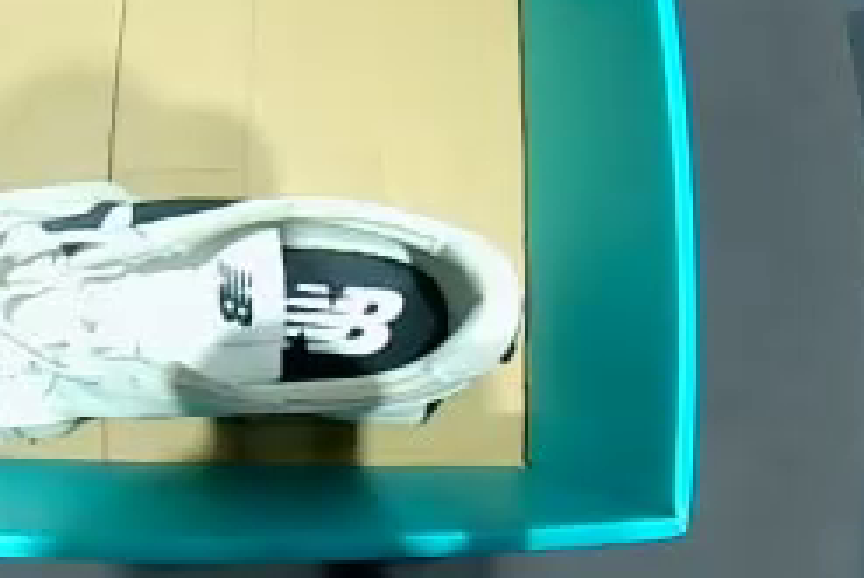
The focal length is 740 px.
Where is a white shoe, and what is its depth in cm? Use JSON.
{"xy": [176, 313], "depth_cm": 24.7}
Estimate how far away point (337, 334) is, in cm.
30.6
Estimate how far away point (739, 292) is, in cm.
41.1
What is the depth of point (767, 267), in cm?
41.6
